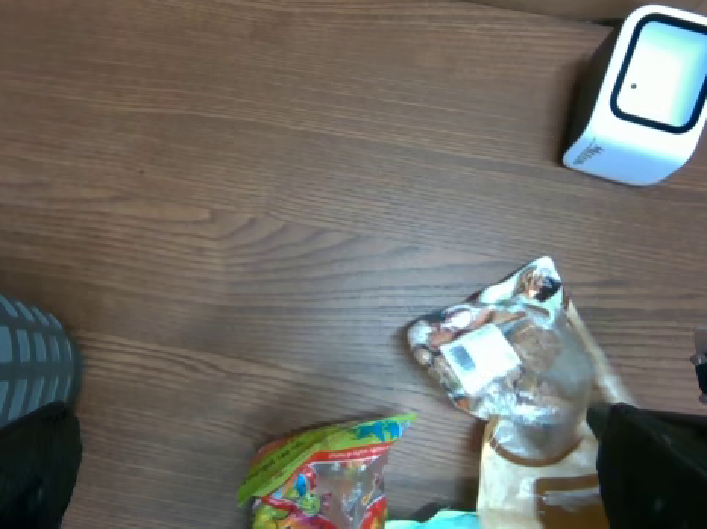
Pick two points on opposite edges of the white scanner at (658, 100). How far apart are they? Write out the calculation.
Actual span ≈ 9.0 cm
Edge pixels: (599, 78), (706, 118)
Apparent span = √((706 − 599)² + (118 − 78)²) = 114 px
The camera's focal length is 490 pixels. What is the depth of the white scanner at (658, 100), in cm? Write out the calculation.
Depth = focal length × actual span / apparent span = 490 × 9.0 / 114 = 38.7 cm
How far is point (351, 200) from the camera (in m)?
0.447
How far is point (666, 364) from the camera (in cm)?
42.6
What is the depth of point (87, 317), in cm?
42.1
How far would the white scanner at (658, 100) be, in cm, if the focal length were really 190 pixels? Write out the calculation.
Depth = focal length × actual span / apparent span = 190 × 9.0 / 114 = 15.0 cm
